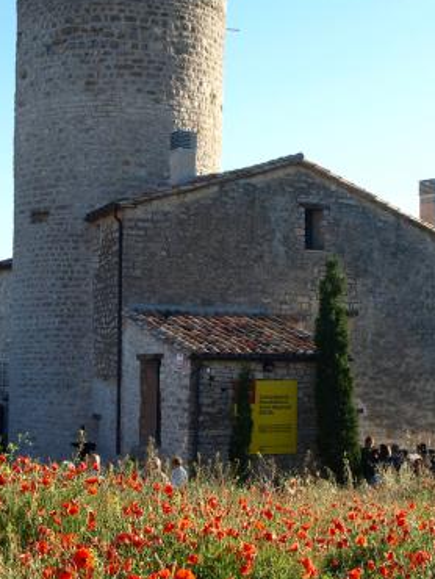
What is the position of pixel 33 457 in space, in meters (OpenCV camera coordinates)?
(-3.69, 3.37, 21.08)

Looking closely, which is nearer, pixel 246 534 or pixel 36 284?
pixel 246 534

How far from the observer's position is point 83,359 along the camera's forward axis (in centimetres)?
2113

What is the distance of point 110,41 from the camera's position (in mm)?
21176

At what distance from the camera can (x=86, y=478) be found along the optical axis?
7.73m

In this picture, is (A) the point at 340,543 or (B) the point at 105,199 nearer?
(A) the point at 340,543

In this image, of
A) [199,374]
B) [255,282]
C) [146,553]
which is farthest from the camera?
[255,282]

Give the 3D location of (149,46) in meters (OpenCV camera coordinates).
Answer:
(-1.36, -4.85, 21.28)

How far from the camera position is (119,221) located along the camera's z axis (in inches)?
749

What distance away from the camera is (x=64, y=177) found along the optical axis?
2139 cm

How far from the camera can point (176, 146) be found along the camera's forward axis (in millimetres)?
21338

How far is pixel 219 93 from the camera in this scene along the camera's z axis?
897 inches

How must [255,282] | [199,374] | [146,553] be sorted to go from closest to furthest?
[146,553] < [199,374] < [255,282]

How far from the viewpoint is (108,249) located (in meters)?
19.9

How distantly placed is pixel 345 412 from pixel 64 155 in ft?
26.4

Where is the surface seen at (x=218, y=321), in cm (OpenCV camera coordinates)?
(1, 57, 1870)

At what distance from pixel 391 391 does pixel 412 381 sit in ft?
1.87

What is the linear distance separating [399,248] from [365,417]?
345 centimetres

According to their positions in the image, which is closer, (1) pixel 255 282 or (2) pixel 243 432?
(2) pixel 243 432

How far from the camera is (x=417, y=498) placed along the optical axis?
35.9ft

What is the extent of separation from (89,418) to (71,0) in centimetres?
840

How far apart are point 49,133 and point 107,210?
312 centimetres

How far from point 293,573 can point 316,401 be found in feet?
36.6
